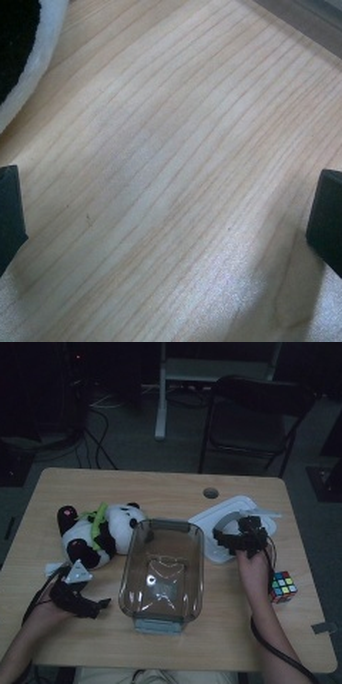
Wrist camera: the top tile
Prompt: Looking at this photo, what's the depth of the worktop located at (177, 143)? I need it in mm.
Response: 112 mm

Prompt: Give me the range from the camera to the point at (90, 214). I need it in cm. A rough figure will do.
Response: 10 cm

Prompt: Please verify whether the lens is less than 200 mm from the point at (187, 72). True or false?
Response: true

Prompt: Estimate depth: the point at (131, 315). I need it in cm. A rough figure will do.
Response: 9 cm

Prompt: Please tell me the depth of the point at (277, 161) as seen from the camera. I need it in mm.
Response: 113 mm

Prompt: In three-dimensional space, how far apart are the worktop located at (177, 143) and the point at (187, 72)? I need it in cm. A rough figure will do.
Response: 3 cm

